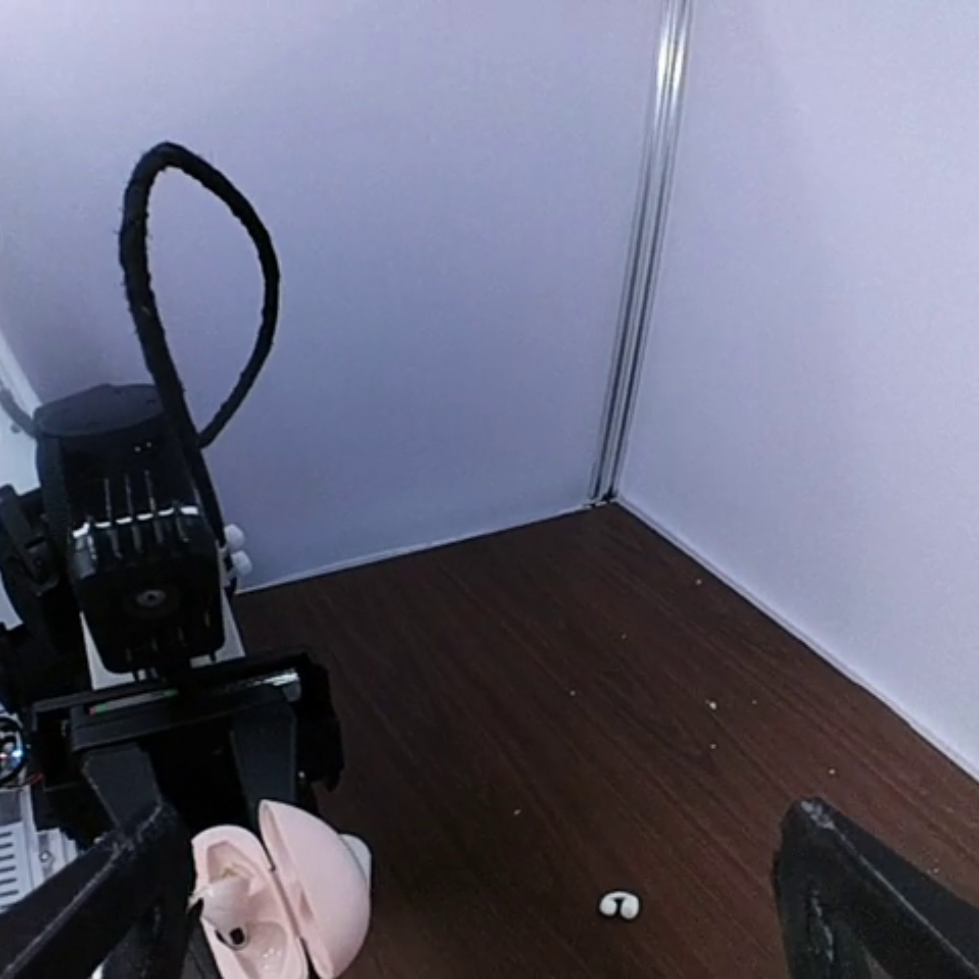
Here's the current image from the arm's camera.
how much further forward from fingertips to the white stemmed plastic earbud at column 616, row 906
8.4 inches.
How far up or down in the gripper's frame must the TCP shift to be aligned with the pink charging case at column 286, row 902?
Down: 2.2 inches.
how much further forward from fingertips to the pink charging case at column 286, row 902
0.9 inches.
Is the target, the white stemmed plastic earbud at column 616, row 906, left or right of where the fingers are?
Right.
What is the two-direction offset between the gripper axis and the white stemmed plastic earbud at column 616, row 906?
Right: 4.0 inches, then down: 14.5 inches.
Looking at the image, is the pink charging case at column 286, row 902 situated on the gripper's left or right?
Left.
